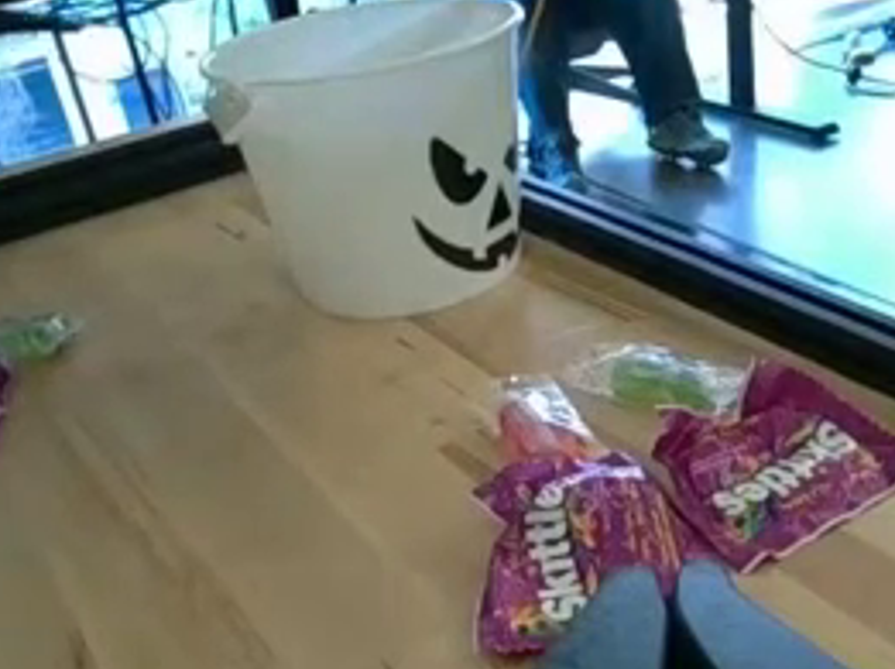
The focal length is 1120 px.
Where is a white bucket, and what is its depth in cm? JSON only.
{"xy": [365, 90], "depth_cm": 45.0}
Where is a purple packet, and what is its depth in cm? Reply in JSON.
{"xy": [776, 471], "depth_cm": 36.3}
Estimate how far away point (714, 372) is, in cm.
43.2
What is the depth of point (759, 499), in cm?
35.4
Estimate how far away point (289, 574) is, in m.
0.36
